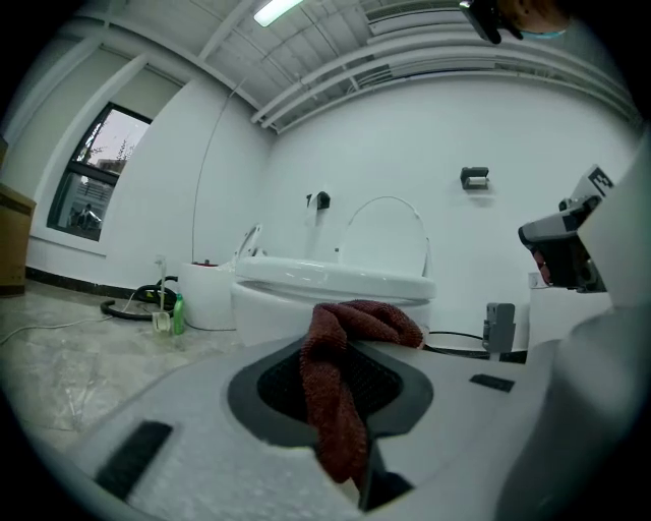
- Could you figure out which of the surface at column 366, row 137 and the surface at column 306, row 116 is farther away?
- The surface at column 306, row 116.
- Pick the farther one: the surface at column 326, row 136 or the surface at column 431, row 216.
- The surface at column 326, row 136.
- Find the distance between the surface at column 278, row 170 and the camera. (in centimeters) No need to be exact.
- ~177 cm.
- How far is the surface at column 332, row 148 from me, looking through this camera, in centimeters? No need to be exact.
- ~134 cm.
